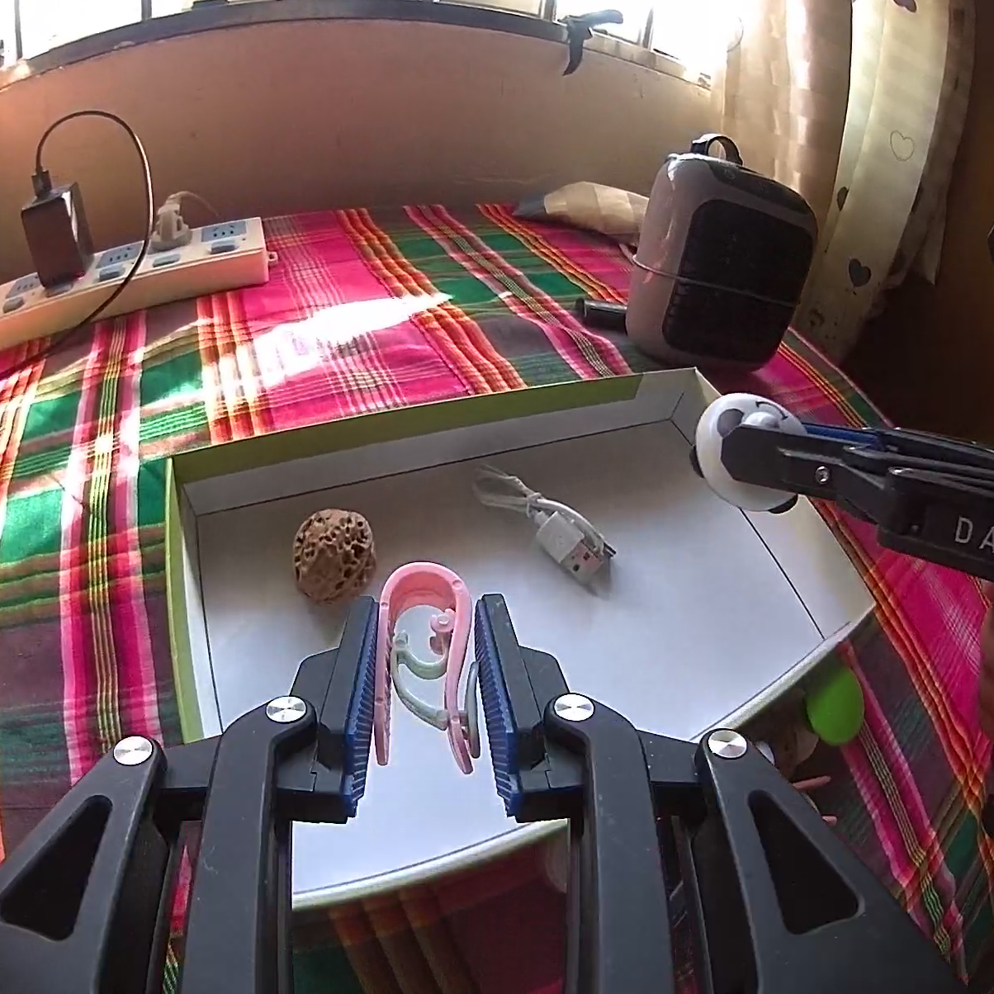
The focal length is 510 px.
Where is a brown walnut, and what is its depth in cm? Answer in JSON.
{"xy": [335, 554], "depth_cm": 15.3}
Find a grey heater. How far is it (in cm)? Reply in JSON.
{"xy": [722, 284], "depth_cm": 23.9}
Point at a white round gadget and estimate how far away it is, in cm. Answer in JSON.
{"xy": [716, 452], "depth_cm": 15.5}
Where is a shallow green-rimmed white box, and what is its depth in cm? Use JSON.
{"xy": [740, 630], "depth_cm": 17.1}
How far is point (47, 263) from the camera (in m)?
0.258
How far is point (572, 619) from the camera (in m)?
0.172
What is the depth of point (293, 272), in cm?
33.3
